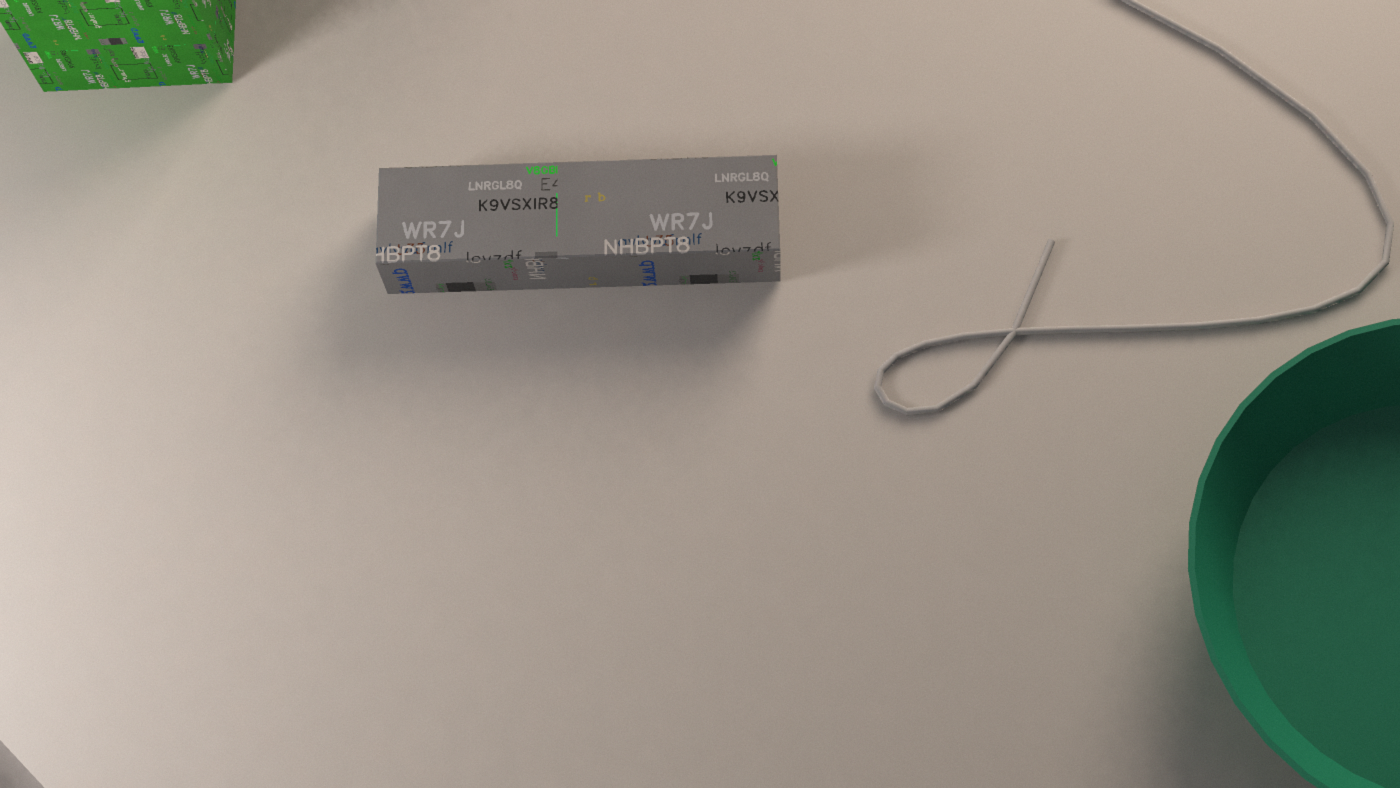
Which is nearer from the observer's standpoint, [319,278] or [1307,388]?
[1307,388]

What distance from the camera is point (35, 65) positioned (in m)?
1.117

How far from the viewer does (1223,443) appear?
100.7 cm

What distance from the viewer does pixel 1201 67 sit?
3.692 feet

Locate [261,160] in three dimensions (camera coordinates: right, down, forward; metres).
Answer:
(-0.218, -0.116, 1.124)

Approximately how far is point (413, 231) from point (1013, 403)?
0.294 metres

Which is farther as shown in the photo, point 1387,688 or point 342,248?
point 342,248

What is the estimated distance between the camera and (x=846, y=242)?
3.600 ft

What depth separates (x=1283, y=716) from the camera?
3.281 feet

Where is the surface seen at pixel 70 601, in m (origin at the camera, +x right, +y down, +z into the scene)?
(-0.290, 0.096, 1.044)

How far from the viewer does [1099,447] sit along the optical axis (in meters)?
1.054

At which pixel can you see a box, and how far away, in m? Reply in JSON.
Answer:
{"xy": [578, 224], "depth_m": 1.065}

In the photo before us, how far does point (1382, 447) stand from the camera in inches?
41.16

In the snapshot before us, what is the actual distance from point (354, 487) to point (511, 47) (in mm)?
243

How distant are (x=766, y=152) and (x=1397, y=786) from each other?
41.8 centimetres

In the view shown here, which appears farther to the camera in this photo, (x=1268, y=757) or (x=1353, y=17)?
(x=1353, y=17)

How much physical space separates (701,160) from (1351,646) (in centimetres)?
37.2

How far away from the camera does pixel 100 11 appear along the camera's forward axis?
107.3 cm
